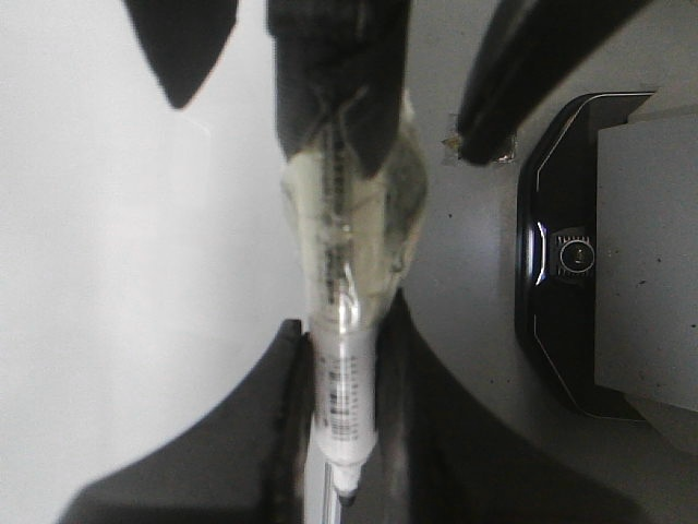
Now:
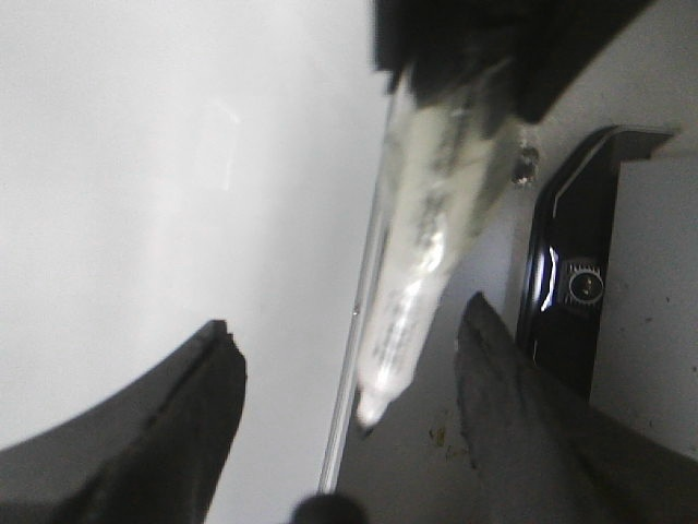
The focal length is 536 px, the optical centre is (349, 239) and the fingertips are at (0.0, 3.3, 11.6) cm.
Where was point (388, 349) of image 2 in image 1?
[338, 417]
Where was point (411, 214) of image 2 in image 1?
[318, 271]
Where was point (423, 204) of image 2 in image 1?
[326, 259]
